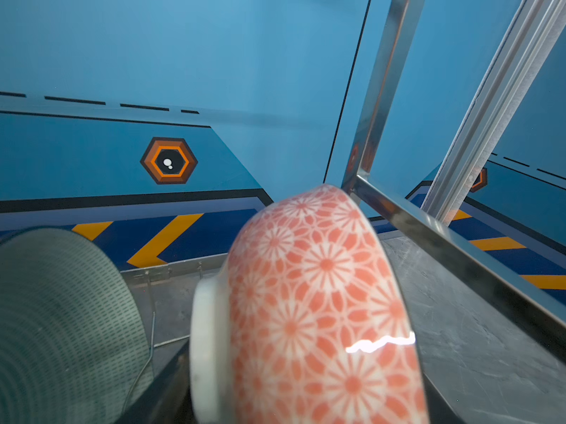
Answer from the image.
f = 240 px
1. How much more depth does the spot at (536, 59) have than the spot at (493, 332) (millimetres)?
52 mm
2. What is the distance between the camera and the spot at (104, 51) (millimetres)?
174 mm
3. farther from camera: the spot at (448, 243) or the spot at (403, 85)?
The spot at (403, 85)
4. Give the depth of the spot at (124, 185) relative to the camera. (Unit: millimetres)
223 mm
5. Give me the depth of the spot at (486, 91). (Unit: millimetres)
355 mm
